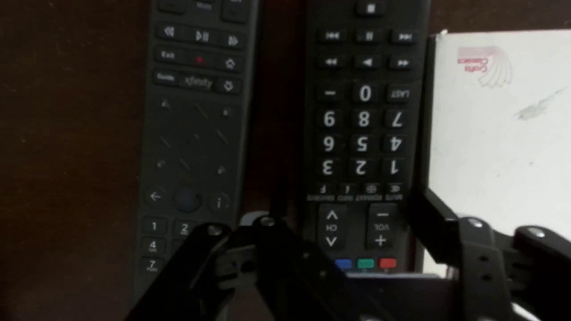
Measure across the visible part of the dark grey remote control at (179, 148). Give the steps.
Actual size: about 4.3 cm
Edge pixels: (142, 146), (245, 153)
Apparent size = sqrt((245 - 142)^2 + (153 - 146)^2) = 103 px
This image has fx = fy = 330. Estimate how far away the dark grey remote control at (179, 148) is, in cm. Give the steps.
Depth = focal length * actual size / apparent size = 330 * 4.3 / 103 = 13.8 cm
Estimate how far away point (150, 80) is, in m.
0.134
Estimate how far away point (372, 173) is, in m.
0.143
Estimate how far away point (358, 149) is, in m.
0.139
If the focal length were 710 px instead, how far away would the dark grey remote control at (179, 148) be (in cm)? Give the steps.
Depth = focal length * actual size / apparent size = 710 * 4.3 / 103 = 29.6 cm
